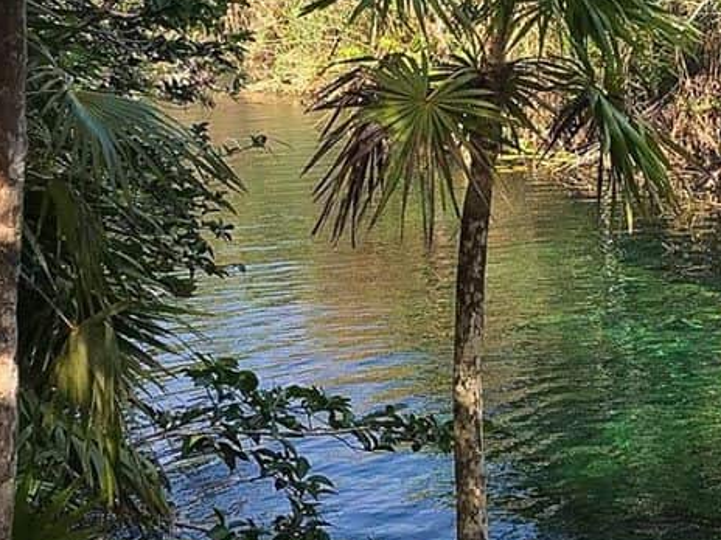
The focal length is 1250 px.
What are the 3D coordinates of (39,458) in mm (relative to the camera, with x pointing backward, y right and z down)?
(-4906, -1247, 735)

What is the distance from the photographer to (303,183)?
2691 cm

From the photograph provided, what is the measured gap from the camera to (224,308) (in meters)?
16.6

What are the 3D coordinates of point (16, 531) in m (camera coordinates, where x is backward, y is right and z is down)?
(-4.30, -1.17, 0.89)

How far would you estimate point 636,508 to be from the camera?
380 inches

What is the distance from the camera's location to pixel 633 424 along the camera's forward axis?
11.6 m

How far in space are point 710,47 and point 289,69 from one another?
25.4 meters

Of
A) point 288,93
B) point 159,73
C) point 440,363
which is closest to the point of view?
point 159,73

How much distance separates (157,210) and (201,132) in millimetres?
490

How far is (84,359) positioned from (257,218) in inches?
721

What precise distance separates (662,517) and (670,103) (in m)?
17.9

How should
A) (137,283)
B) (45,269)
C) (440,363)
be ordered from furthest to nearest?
(440,363) → (137,283) → (45,269)

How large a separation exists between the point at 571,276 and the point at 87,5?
12435mm

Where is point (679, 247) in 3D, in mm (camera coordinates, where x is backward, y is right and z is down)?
(-19778, 5107, -361)

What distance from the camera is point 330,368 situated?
13424mm

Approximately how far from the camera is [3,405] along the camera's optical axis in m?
3.51

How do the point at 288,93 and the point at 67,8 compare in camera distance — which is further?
the point at 288,93

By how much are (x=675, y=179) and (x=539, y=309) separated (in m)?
10.5

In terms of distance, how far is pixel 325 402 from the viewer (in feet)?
20.6

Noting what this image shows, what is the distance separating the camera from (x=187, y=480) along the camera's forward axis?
10.6m

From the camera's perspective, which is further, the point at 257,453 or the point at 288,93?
the point at 288,93

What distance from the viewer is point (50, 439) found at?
521 cm

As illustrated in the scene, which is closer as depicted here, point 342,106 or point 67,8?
point 342,106
